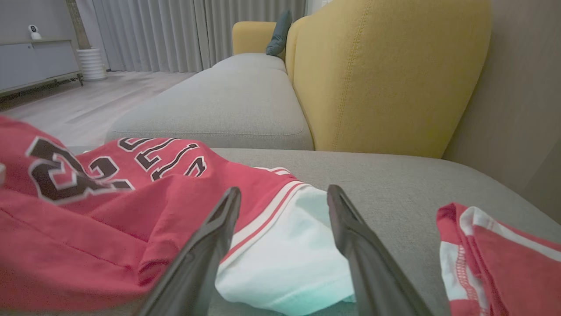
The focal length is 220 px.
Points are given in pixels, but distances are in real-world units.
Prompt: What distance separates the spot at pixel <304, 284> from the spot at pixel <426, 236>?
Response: 15.2 cm.

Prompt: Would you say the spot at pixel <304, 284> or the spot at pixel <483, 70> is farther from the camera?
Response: The spot at pixel <483, 70>.

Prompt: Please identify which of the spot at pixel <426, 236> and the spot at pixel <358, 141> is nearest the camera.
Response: The spot at pixel <426, 236>.

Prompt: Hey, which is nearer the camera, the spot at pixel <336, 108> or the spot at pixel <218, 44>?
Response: The spot at pixel <336, 108>.

